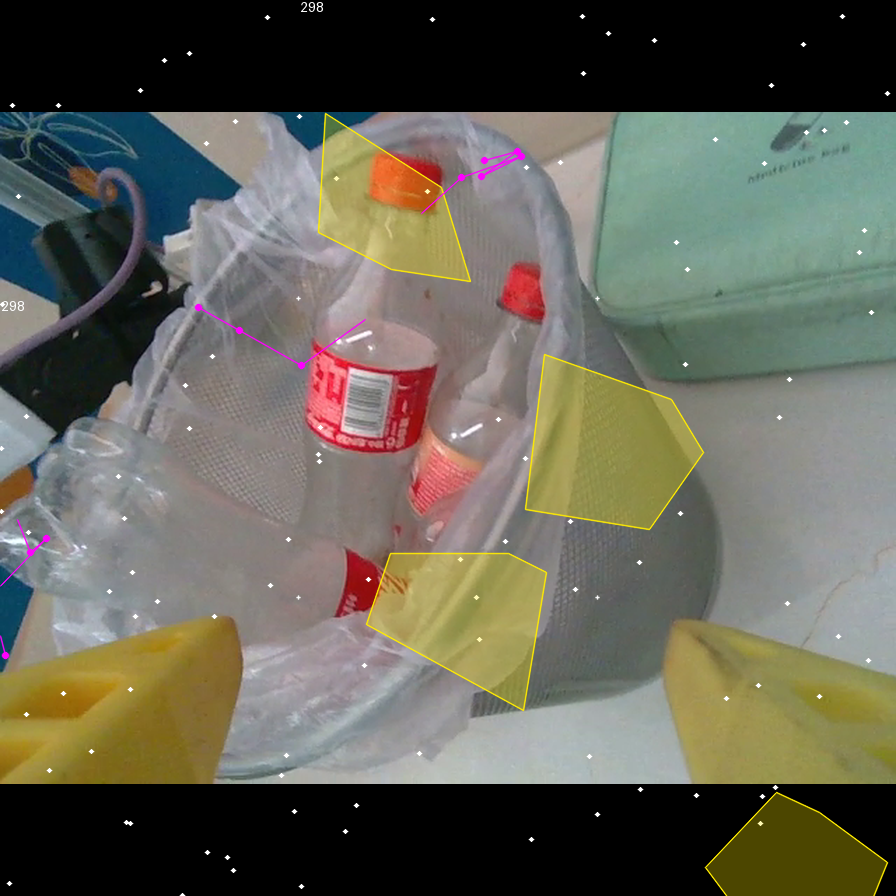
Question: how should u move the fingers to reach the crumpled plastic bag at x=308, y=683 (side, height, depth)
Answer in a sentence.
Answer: The arm brings its fingertips to the crumpled plastic bag at x=308, y=683 by translating the gripper 0.037 m to the left, 0.047 m down and 0.030 m forward.

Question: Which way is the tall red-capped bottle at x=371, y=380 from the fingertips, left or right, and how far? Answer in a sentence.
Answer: The lateral move that lines the hand up with the tall red-capped bottle at x=371, y=380 is 0.036 m to the left.

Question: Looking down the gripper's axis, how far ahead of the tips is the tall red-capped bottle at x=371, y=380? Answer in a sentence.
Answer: The approach-axis offset between the TCP and the tall red-capped bottle at x=371, y=380 is 0.166 m.

